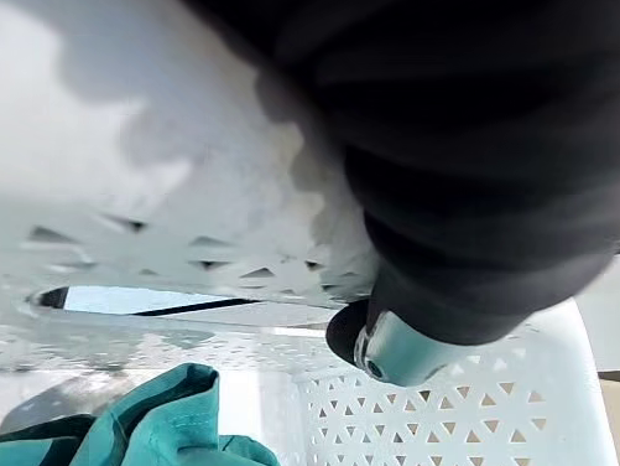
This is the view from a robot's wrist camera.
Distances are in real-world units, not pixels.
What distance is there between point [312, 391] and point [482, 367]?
Straight line: 130mm.

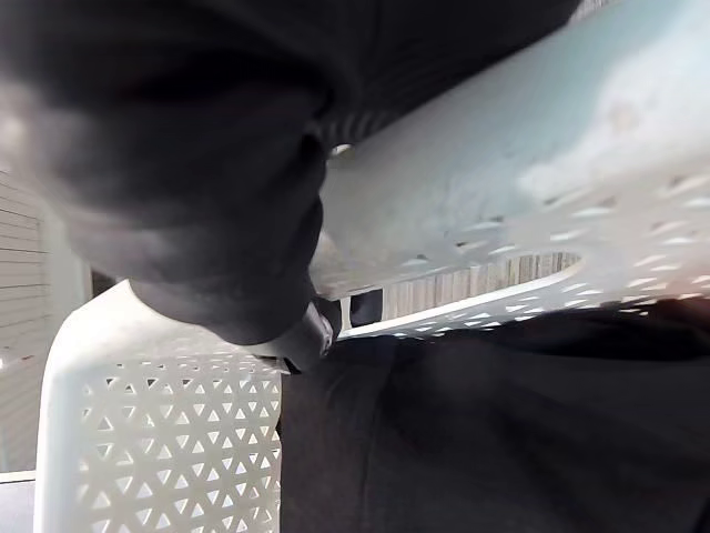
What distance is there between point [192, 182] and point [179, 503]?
Straight line: 214mm.

